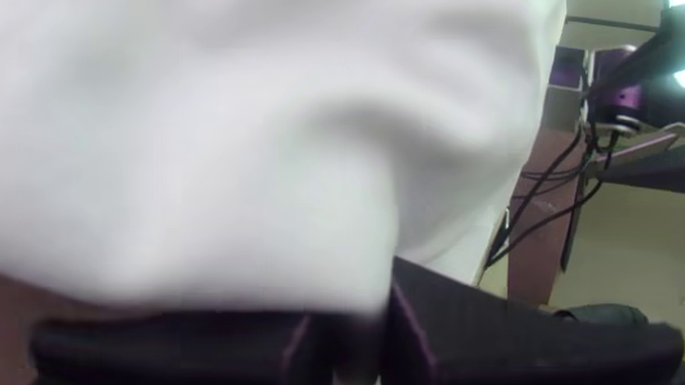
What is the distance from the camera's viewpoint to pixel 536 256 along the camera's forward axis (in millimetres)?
933

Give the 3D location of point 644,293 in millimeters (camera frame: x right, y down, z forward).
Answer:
(1970, 720, 2351)

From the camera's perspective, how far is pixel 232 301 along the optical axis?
68 mm

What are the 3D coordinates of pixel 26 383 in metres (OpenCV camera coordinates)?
(-0.071, 0.045, 0.073)

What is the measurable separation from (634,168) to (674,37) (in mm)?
73

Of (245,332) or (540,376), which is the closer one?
(540,376)

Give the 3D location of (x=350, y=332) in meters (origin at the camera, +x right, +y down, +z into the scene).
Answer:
(0.001, 0.026, 0.080)

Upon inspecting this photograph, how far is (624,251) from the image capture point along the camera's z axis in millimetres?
2400

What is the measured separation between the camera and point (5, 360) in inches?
2.72

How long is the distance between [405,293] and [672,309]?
3175mm

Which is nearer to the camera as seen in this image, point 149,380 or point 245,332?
point 149,380

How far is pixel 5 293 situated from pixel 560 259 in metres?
1.022

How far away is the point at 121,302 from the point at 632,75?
9.65 inches

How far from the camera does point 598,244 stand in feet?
8.171

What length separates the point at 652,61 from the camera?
0.182 m

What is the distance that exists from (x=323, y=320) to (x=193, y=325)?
0.97 inches

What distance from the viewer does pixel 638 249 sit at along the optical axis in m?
2.344

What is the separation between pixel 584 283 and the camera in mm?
2570

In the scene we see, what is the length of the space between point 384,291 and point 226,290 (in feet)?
0.099

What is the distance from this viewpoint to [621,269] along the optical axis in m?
2.423
